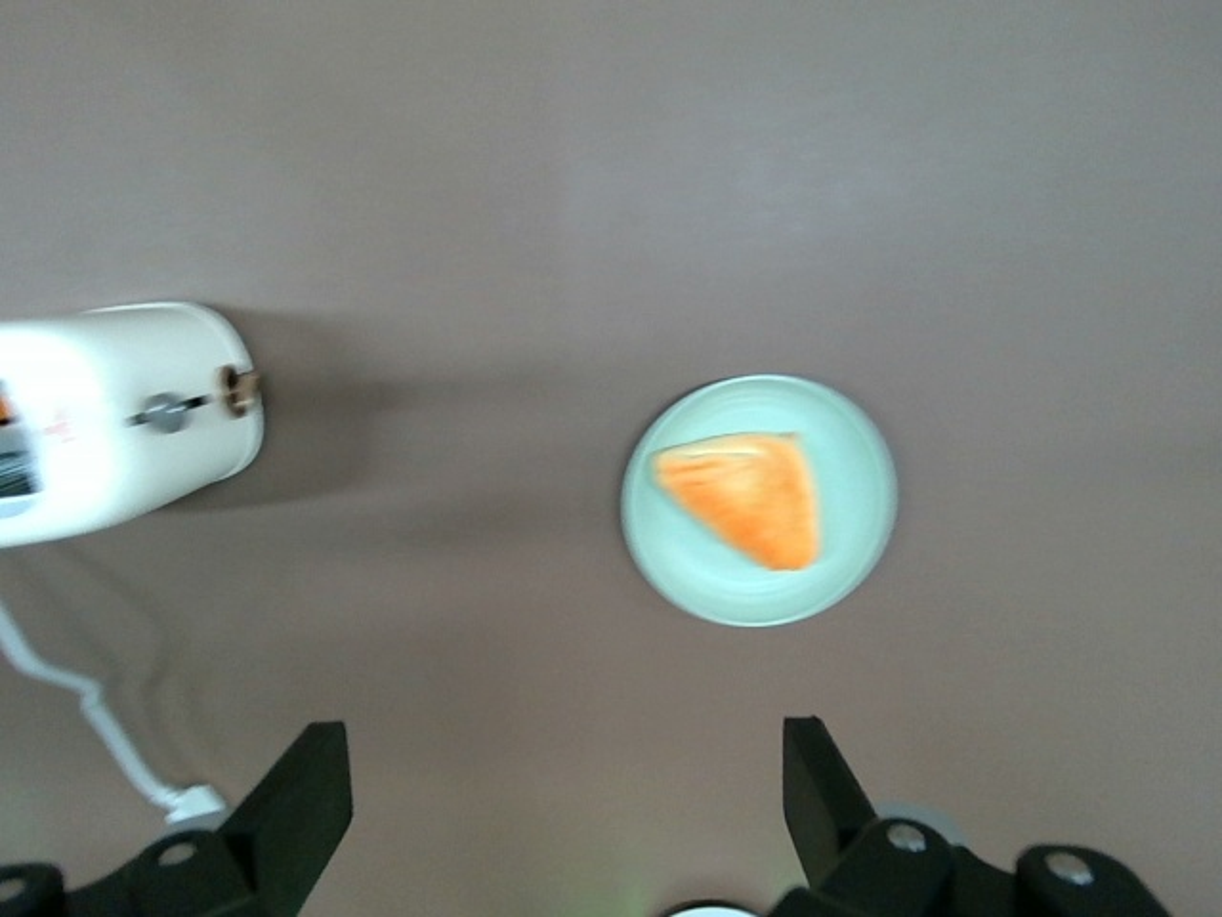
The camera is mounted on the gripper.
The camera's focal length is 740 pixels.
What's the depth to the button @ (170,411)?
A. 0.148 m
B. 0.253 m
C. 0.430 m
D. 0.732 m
C.
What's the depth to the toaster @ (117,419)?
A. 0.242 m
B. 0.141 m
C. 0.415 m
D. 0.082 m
C.
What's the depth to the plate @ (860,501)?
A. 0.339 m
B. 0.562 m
B.
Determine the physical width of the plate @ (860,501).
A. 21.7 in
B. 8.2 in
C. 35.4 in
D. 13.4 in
B.
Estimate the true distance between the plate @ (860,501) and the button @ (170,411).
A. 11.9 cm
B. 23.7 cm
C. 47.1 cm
C.
